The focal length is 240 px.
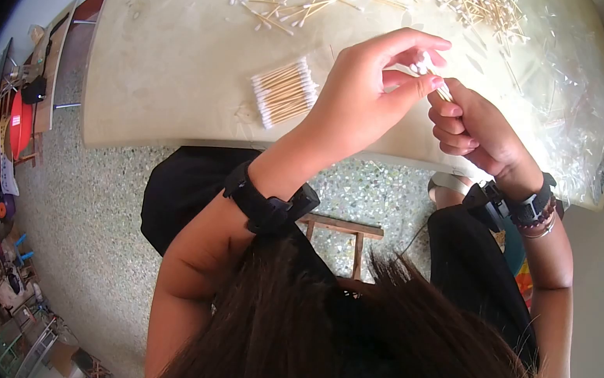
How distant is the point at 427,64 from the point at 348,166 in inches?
22.15

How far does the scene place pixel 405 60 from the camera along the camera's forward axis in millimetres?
163

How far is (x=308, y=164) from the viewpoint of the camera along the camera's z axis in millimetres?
166

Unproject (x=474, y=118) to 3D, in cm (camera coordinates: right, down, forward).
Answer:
(14.3, -6.3, 15.7)

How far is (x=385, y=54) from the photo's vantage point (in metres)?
0.13

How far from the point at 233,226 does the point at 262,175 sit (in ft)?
0.16

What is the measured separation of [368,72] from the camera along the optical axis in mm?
135

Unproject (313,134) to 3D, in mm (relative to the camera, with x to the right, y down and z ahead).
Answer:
(8, -37, 159)

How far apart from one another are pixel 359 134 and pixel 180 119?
0.884 ft

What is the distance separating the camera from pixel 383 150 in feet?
0.98

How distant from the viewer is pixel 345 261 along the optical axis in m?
0.79

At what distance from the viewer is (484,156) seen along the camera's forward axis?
0.18m

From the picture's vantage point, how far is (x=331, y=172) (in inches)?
28.42

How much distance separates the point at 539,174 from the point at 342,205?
61.4 cm

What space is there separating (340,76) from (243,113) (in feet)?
0.61

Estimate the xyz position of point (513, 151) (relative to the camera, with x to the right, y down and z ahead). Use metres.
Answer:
(0.180, -0.037, 0.145)

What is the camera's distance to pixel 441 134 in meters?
0.20
